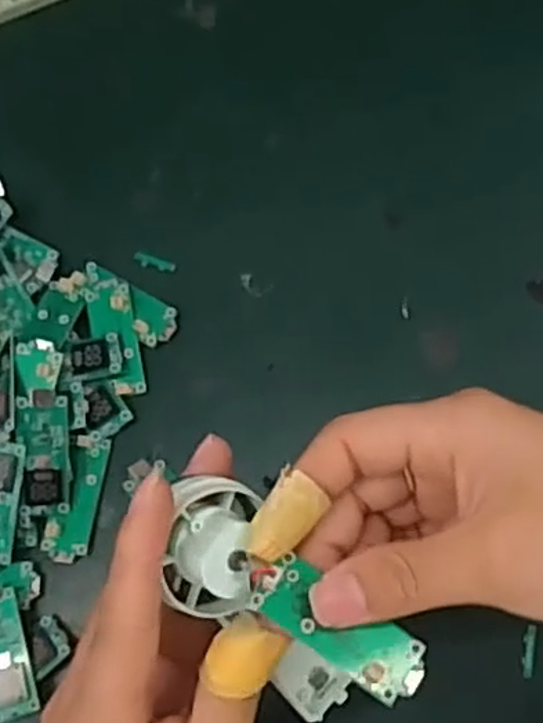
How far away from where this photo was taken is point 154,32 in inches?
16.28

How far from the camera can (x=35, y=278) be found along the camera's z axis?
15.16 inches

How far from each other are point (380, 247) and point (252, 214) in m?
0.060

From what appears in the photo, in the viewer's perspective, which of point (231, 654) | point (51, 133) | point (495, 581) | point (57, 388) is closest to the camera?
point (495, 581)

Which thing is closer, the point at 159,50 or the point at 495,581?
the point at 495,581

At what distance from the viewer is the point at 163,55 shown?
0.409 m

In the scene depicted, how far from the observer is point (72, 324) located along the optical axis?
37.6 centimetres

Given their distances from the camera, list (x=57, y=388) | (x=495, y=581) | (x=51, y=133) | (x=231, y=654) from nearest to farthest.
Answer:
(x=495, y=581) < (x=231, y=654) < (x=57, y=388) < (x=51, y=133)

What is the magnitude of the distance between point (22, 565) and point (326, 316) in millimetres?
159

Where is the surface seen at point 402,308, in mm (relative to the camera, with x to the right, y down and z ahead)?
(57, -23, 358)

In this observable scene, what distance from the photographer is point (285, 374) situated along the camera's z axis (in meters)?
0.364

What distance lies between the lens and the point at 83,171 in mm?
401

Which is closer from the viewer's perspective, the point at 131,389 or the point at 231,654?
the point at 231,654

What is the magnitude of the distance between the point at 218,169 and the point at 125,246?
0.179 feet

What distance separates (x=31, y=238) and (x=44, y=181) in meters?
0.029

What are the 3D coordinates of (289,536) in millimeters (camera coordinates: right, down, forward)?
(6, 48, 233)

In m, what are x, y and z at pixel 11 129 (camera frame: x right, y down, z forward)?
(-0.117, -0.107, 0.414)

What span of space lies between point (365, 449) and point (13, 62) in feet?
0.955

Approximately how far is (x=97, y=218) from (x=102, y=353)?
0.066 metres

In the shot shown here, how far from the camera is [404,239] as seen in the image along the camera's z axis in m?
0.367

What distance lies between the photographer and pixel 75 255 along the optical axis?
0.388 meters

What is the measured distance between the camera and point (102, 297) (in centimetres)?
37.7

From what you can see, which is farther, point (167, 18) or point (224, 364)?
point (167, 18)
